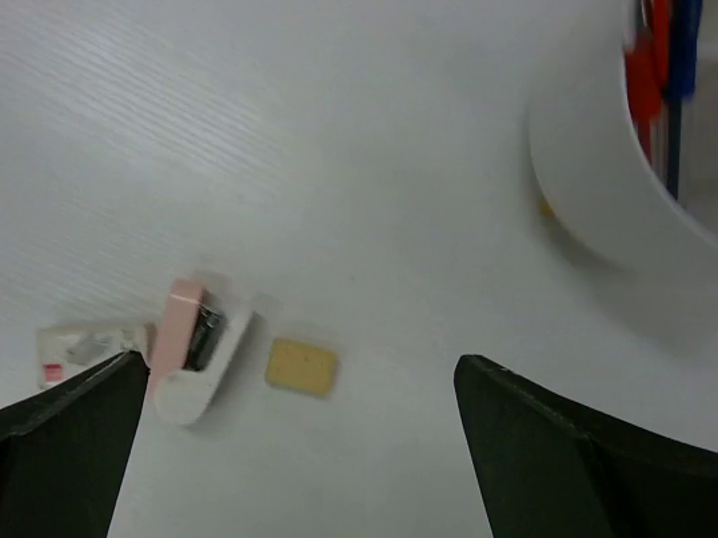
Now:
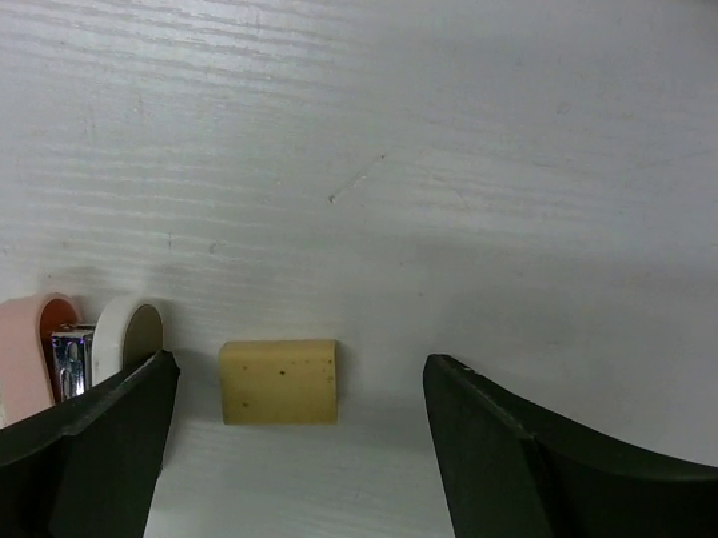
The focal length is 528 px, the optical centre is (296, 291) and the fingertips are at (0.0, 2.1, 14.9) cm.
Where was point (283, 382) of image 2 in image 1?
[305, 365]
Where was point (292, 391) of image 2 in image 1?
[308, 372]
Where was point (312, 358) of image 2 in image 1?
[324, 356]
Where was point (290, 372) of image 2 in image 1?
[311, 360]
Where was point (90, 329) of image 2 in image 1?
[215, 314]
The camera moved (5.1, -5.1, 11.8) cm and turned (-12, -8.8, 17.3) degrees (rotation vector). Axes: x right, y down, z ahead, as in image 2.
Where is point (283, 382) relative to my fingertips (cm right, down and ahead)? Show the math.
In image 1: (305, 365)
Lens distortion: small
With the camera's turn undone = (305, 365) rotated by (12, 8.8, -17.3) degrees = (391, 237)
Parallax in y = 237 - 382 = -145 px
Pixels from centre = 237 - 291 = -54 px
Depth = (focal length × move down - pixels from centre × move ahead) / parallax = (528 × (-5.1) - (-54) × 11.8) / (-145) = (-2692.8 - (-637.2)) / (-145) = -2055.6 / (-145) = 14.2 cm
Right of the camera = (x - centre x) × depth / focal length = (283 - 296) × 14.2 / 528 = -0.3 cm
Down from the camera = (y - centre y) × depth / focal length = (382 - 291) × 14.2 / 528 = 2.4 cm
Offset = (right, down, depth) - fingertips = (-0.3, 2.4, 14.2) - (0.0, 2.1, 14.9) = (-0.3, 0.3, -0.7) cm
Is that point where the fingertips would close? yes
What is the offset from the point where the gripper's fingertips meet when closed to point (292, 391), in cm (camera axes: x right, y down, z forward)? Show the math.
In image 1: (308, 372)
Lens distortion: small
With the camera's turn undone = (308, 372) rotated by (12, 8.8, -17.3) degrees = (396, 243)
Parallax in y = 243 - 391 = -148 px
Pixels from centre = 243 - 291 = -48 px
Depth = (focal length × move down - pixels from centre × move ahead) / parallax = (528 × (-5.1) - (-48) × 11.8) / (-148) = (-2692.8 - (-566.4)) / (-148) = -2126.4 / (-148) = 14.4 cm
Right of the camera = (x - centre x) × depth / focal length = (292 - 296) × 14.4 / 528 = -0.1 cm
Down from the camera = (y - centre y) × depth / focal length = (391 - 291) × 14.4 / 528 = 2.7 cm
Offset = (right, down, depth) - fingertips = (-0.1, 2.7, 14.4) - (0.0, 2.1, 14.9) = (-0.1, 0.6, -0.5) cm
Is that point where the fingertips would close? yes
